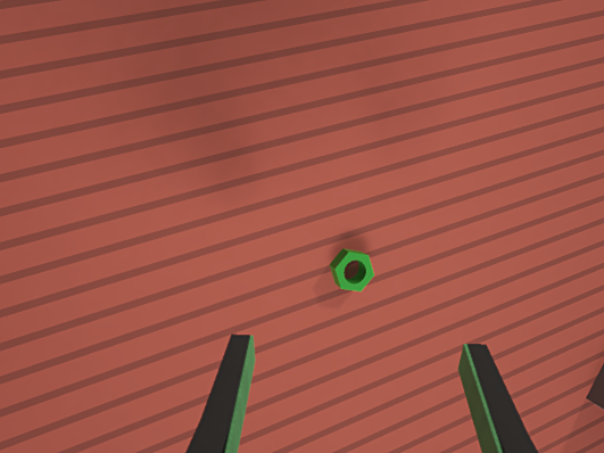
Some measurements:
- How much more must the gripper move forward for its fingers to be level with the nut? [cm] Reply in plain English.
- That'd be 6.0 centimeters.
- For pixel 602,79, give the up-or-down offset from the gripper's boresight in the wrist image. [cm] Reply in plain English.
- 4.5 centimeters up in the wrist view.
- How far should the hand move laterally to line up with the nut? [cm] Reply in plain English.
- Around 0.5 centimeters to the right.
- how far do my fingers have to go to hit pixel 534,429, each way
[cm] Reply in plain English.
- Pixel 534,429 is 9.9 centimeters to the right, 11.5 centimeters down and 5.4 centimeters forward.
